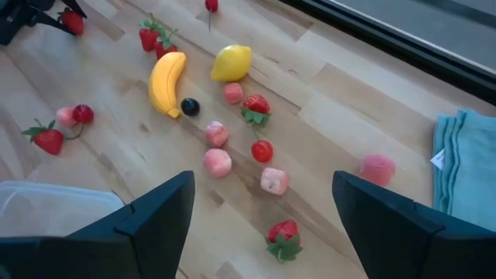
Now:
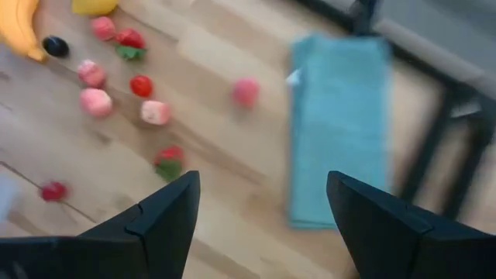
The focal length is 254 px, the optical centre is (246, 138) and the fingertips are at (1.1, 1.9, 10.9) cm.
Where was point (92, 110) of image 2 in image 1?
[214, 170]
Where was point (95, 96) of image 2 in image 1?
[219, 157]
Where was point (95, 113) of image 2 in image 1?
[216, 173]
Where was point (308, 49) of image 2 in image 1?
[458, 126]
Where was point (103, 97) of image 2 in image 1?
[225, 158]
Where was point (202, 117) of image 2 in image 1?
[321, 191]
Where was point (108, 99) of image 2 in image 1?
[229, 161]
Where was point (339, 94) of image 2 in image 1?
out of view
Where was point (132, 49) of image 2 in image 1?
[258, 115]
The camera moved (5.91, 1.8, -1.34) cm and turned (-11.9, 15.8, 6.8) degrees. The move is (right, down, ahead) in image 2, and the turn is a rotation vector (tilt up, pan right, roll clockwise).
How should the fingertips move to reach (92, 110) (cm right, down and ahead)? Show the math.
Match in image 1: (214, 170)
Lens distortion: small
With the camera's turn undone = (214, 170) rotated by (11.9, -15.8, -6.8) degrees = (140, 125)
Disparity in x = 140 - 92 = 48 px
Pixels from centre = 140 - 246 = -106 px
Depth = (focal length × move right - pixels from centre × move ahead) / disparity = (254 × 5.91 - (-106) × (-1.34)) / 48 = (1501.14 - 142.04) / 48 = 1359.1 / 48 = 28.3 cm
Right of the camera ≈ -17.4 cm
Down from the camera ≈ -3.1 cm
Offset = (right, down, depth) - fingertips = (-17.4, -3.1, 28.3) - (1.1, 1.9, 10.9) = (-18.5, -5.0, 17.4) cm
Would the fingertips close on that exact spot? no
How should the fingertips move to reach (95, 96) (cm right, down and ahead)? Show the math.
Match in image 1: (219, 157)
Lens distortion: small
With the camera's turn undone = (219, 157) rotated by (11.9, -15.8, -6.8) degrees = (143, 111)
Disparity in x = 143 - 95 = 48 px
Pixels from centre = 143 - 246 = -103 px
Depth = (focal length × move right - pixels from centre × move ahead) / disparity = (254 × 5.91 - (-103) × (-1.34)) / 48 = (1501.14 - 138.02) / 48 = 1363.12 / 48 = 28.4 cm
Right of the camera ≈ -17.1 cm
Down from the camera ≈ -4.7 cm
Offset = (right, down, depth) - fingertips = (-17.1, -4.7, 28.4) - (1.1, 1.9, 10.9) = (-18.2, -6.6, 17.5) cm
Would the fingertips close on that exact spot? no
